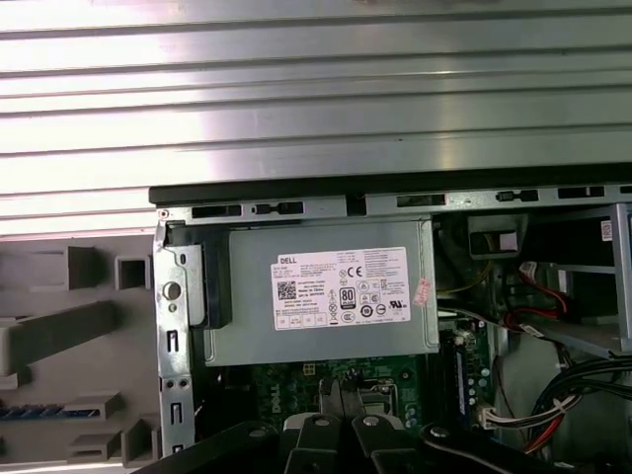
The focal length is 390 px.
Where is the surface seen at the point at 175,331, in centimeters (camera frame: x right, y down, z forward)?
(-7.5, 4.8, 20.6)

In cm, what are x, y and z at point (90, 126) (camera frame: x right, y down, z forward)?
(-22.1, -11.2, 37.9)

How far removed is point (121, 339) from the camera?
368 millimetres

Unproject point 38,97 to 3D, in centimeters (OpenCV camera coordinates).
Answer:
(-27.3, -14.1, 37.9)

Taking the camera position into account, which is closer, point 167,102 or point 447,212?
point 447,212

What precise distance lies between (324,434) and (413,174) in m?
0.15

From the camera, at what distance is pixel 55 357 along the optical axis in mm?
365

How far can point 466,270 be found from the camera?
37.4 centimetres

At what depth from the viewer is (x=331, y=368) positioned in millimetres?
359

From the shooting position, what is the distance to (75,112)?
379 mm

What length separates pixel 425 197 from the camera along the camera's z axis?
0.21m

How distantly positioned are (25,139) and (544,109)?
0.52 meters

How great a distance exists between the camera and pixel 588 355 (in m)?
0.32

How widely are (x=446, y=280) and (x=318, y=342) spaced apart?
19.7cm

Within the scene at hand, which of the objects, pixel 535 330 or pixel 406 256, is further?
pixel 535 330

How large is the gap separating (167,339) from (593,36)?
482 millimetres

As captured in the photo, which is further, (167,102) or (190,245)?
(167,102)

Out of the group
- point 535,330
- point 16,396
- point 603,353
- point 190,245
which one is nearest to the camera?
point 190,245

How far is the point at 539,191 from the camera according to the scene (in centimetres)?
21.6

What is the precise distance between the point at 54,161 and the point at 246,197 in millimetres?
279

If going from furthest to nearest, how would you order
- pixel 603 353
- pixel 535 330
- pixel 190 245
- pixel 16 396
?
pixel 16 396, pixel 535 330, pixel 603 353, pixel 190 245

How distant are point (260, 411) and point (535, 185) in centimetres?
29.0

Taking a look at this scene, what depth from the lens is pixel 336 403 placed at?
0.15 metres
